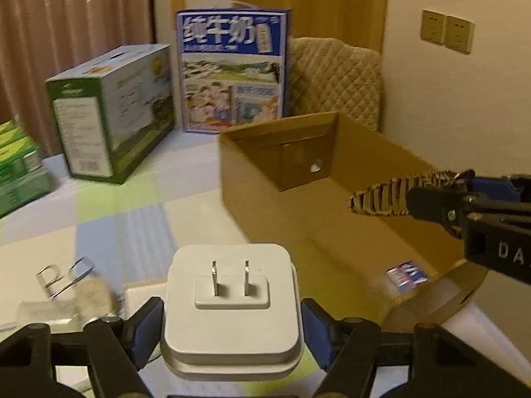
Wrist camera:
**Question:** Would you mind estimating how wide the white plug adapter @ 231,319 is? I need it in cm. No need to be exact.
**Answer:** 5

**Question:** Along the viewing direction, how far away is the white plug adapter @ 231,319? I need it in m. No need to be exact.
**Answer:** 0.13

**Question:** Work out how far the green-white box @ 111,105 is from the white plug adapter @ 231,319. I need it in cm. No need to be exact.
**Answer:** 49

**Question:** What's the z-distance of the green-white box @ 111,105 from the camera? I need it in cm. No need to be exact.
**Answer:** 51

